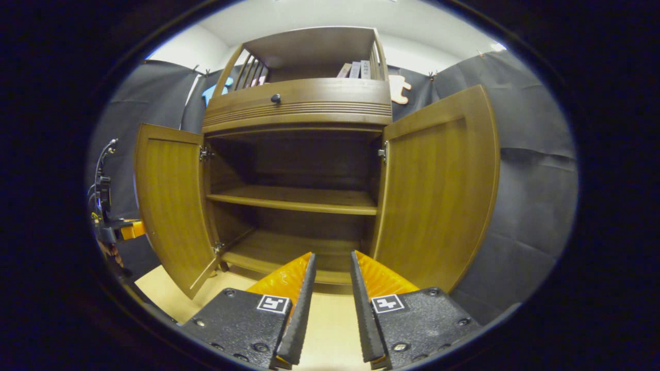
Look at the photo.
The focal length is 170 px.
Of point 329,236 and the brown wooden shoe cabinet near 298,98, the one farther from the camera is point 329,236.
In camera coordinates, point 241,146 has a depth of 57 cm.
Going straight from point 226,133 to the brown wooden shoe cabinet near 298,98 covers 22 cm.
The distance of point 424,166 from point 385,188 is about 16 cm.
